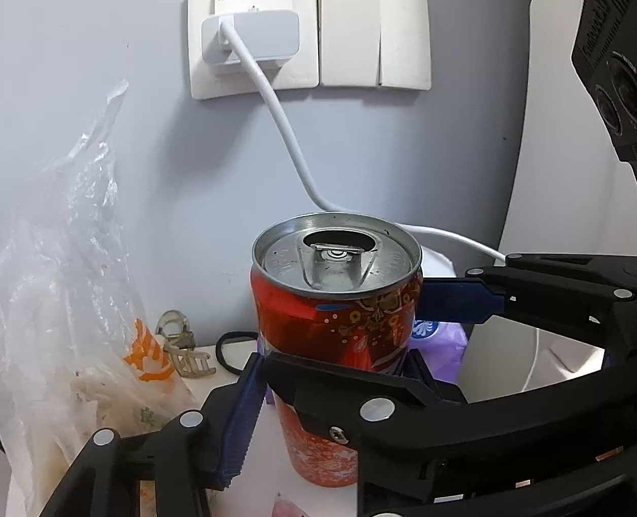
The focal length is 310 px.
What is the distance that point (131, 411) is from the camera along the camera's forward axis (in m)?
0.126

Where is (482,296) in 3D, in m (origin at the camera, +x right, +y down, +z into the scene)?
(0.060, 0.013, 0.103)

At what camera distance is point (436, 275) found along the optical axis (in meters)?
0.177

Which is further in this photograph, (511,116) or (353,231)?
(511,116)

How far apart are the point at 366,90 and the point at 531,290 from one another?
17.6cm

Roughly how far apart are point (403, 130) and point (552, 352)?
0.684 ft

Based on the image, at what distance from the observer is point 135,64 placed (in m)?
0.151

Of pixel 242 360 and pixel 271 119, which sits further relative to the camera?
pixel 242 360

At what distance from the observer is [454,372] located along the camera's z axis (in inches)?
7.19

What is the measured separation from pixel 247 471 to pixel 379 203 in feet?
0.711

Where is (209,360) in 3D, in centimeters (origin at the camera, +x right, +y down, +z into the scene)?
(-9.2, 8.4, 24.1)

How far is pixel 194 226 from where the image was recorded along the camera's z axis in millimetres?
217

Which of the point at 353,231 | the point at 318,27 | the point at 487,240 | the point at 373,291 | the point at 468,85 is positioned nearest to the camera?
the point at 373,291

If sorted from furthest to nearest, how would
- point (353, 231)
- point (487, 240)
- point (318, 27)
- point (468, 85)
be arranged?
point (487, 240) > point (468, 85) > point (318, 27) > point (353, 231)

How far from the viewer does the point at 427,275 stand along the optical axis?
0.174 m

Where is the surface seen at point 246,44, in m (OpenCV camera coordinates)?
(-0.034, -0.100, 0.118)

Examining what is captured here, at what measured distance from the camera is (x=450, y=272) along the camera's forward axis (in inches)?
7.19

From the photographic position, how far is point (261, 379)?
93 mm

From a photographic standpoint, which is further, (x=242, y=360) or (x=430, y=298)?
(x=242, y=360)

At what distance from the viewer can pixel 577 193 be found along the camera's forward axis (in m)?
0.157

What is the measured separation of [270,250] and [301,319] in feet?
0.090

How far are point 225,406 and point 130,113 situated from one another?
0.634ft

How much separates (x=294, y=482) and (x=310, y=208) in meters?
0.189
